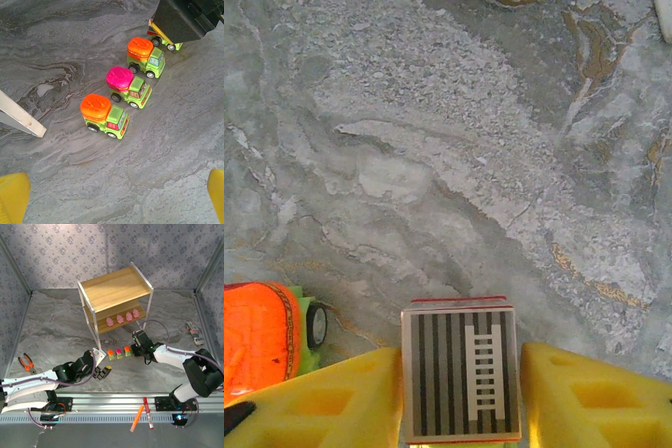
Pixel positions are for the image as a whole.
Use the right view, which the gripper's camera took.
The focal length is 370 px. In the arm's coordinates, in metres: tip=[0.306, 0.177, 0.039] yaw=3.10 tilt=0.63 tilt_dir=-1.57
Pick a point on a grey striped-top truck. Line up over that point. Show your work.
Grey striped-top truck: at (459, 378)
Going straight down, the gripper lands at: (462, 362)
Error right in the image ≈ -0.001 m
Error up in the image ≈ -0.002 m
Image right, in the arm's axes = (cos(yaw), sin(yaw)) = (cos(3.10), sin(3.10)) = (-0.999, 0.042)
Image up, in the arm's axes = (-sin(yaw), cos(yaw)) = (-0.042, -0.999)
Move = error right × image right + error up × image up = -0.001 × (-0.999, 0.042) + (-0.002) × (-0.042, -0.999) = (0.001, 0.002) m
Target = tip + move = (0.306, 0.177) + (0.001, 0.002) = (0.307, 0.179) m
Length of the move = √(0.001² + 0.002²) = 0.002 m
Lined up before the move (within 0.02 m)? 0.002 < 0.02, so yes
